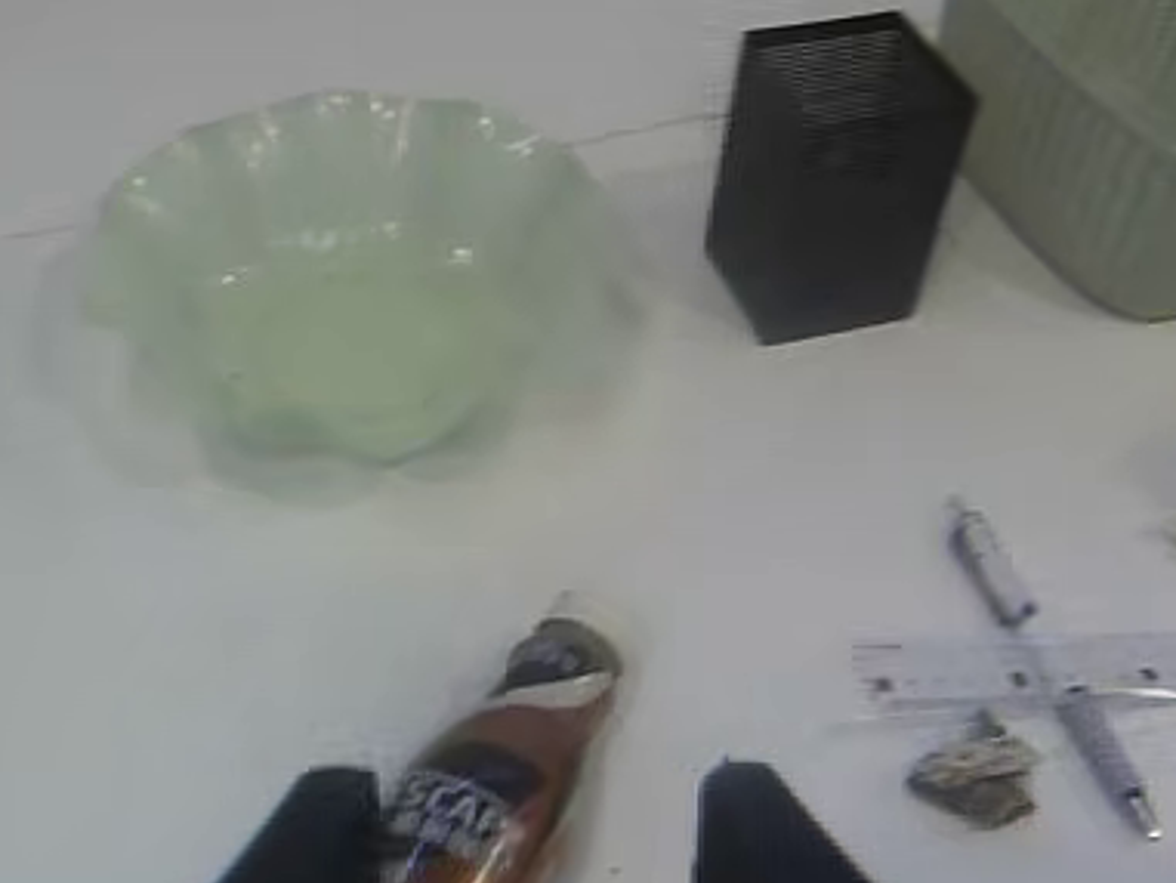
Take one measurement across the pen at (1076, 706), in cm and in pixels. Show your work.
True span ≈ 14.1 cm
Endpoints: (950, 506), (1158, 834)
Span in pixels = √((1158 - 950)² + (834 - 506)²) = 388 px
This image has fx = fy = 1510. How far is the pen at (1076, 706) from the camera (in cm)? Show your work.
Depth = focal length · true span / span in pixels = 1510 · 14.1 / 388 = 54.9 cm
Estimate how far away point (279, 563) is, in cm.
56.4
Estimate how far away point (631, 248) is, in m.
0.693
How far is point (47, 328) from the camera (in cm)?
64.8
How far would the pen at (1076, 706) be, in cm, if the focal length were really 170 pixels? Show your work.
Depth = focal length · true span / span in pixels = 170 · 14.1 / 388 = 6.2 cm
